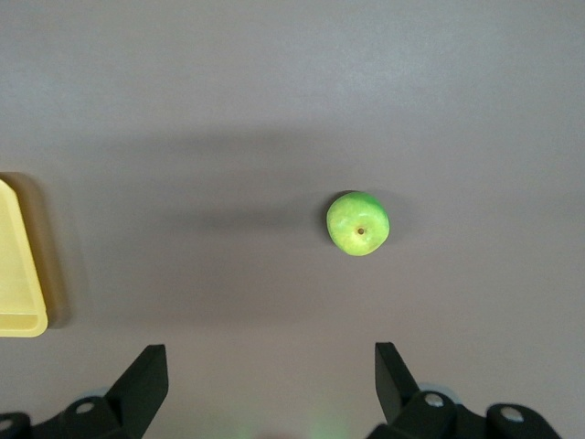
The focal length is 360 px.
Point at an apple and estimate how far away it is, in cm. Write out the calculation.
Position in the image: (359, 224)
Edge pixels: (335, 201), (380, 246)
Apparent span = √((380 − 335)² + (246 − 201)²) = 64 px
Real span ≈ 8.2 cm
Depth = focal length × real span ÷ apparent span = 360 × 8.2 ÷ 64 = 46.1 cm
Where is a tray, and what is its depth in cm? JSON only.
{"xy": [19, 274], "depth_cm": 55.7}
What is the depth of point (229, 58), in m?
0.445
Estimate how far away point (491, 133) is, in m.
0.459
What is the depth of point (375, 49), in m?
0.434
